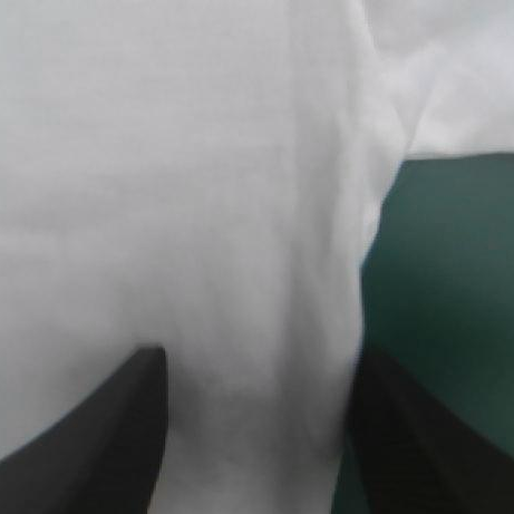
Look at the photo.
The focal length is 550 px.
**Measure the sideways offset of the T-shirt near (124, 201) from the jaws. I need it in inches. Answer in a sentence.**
Measured sideways from the fingers, the position of the T-shirt near (124, 201) is 1.2 in left.

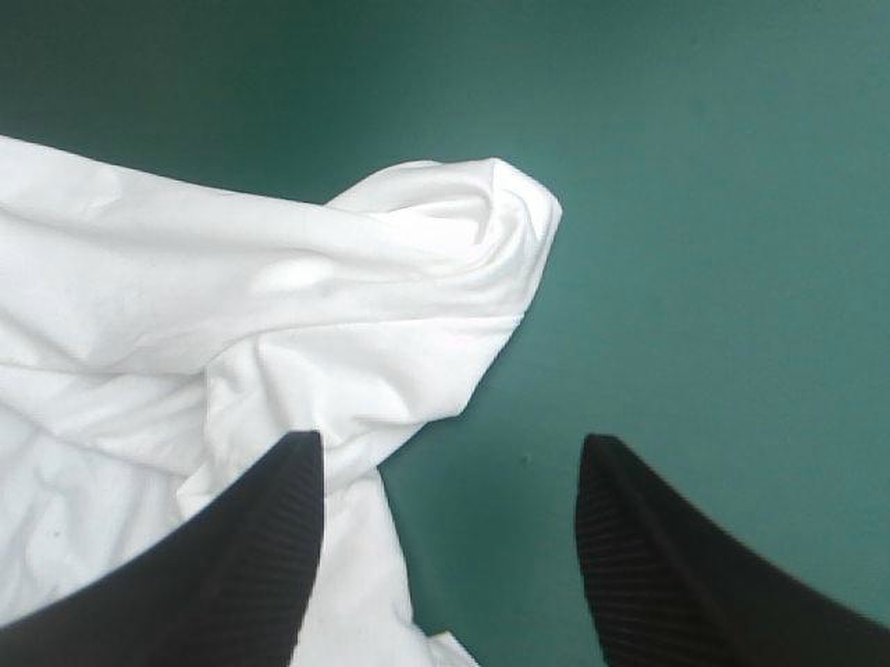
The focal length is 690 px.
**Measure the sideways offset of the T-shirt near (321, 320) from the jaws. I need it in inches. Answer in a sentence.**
Measured sideways from the fingers, the position of the T-shirt near (321, 320) is 2.3 in left.

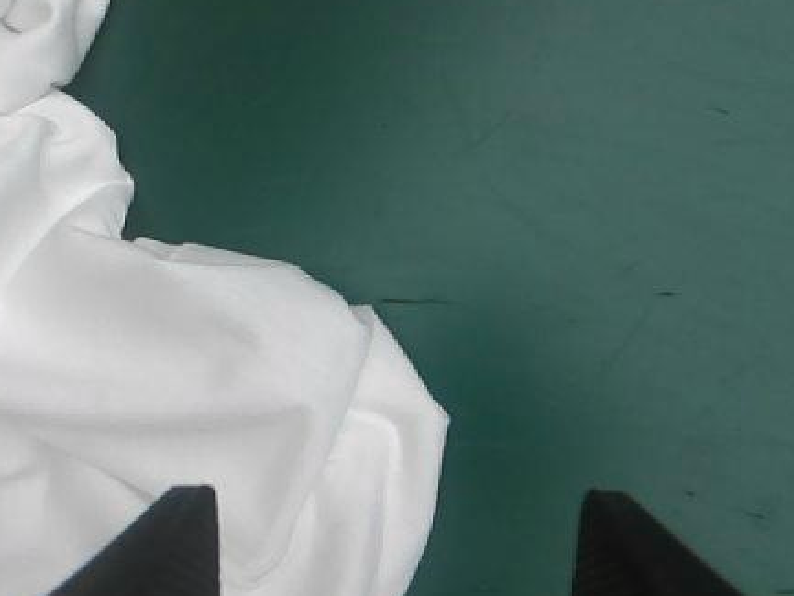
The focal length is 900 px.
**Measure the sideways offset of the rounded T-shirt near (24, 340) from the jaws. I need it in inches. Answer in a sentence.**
Measured sideways from the fingers, the position of the rounded T-shirt near (24, 340) is 4.2 in left.

